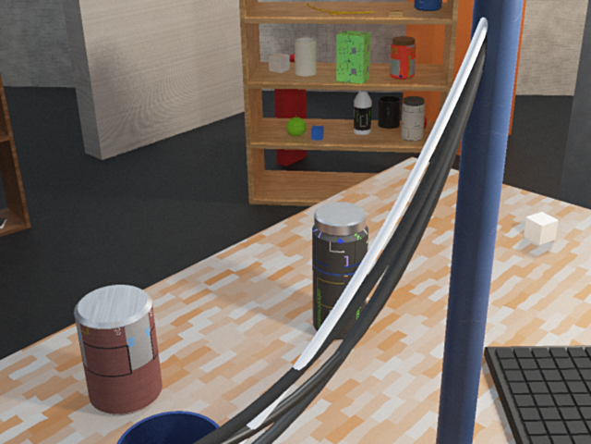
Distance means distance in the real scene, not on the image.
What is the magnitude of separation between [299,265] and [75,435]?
1.254ft

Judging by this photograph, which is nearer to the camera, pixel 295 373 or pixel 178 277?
pixel 295 373

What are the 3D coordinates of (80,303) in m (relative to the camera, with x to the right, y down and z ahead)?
(-0.207, 0.079, 0.731)

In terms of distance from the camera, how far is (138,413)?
75.4 centimetres

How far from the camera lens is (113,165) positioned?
3.031 meters

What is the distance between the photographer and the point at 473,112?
45.7 centimetres

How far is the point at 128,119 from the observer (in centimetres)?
310.9

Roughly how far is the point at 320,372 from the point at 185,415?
0.833 ft

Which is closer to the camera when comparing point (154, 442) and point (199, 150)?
point (154, 442)

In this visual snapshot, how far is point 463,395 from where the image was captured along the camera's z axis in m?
0.548

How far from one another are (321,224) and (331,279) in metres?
0.064

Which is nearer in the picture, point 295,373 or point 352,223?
point 295,373

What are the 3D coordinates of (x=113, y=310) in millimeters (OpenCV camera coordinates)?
(-173, 84, 720)

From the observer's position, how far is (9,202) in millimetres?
2627

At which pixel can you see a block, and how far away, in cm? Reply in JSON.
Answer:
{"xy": [540, 228], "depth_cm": 103.7}

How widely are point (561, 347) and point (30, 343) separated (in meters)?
1.512

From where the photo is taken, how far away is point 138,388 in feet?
2.431

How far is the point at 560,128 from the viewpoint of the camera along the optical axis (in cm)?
331.6

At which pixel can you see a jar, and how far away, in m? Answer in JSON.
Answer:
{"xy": [336, 256], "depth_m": 0.804}
